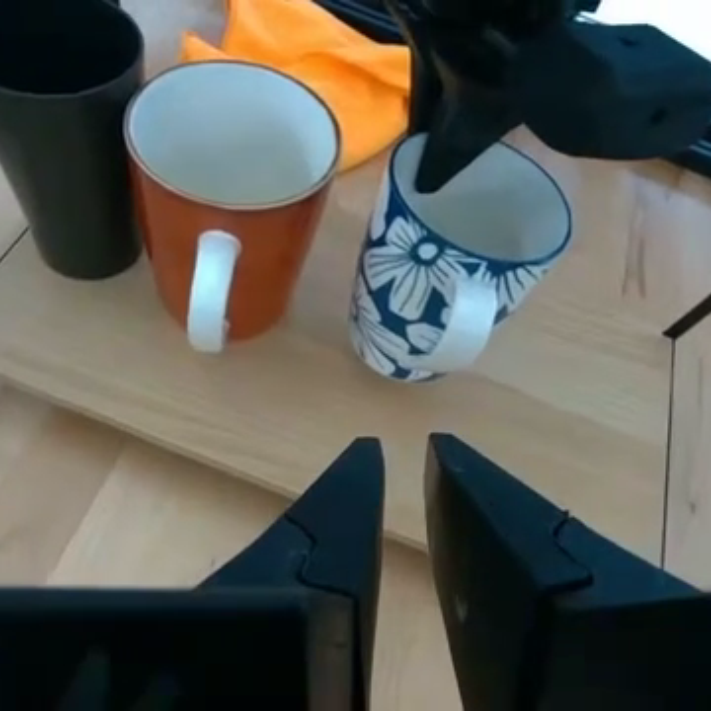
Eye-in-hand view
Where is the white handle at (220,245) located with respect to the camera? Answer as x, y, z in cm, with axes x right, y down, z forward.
[-4.8, -4.8, 26.4]

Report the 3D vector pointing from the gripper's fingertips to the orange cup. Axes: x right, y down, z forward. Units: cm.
[-6.1, -12.9, 20.2]

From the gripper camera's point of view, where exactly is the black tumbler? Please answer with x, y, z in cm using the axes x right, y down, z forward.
[-13.5, -14.5, 29.7]

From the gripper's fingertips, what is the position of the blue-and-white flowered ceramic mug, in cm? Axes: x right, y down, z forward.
[3.0, -3.4, 18.1]

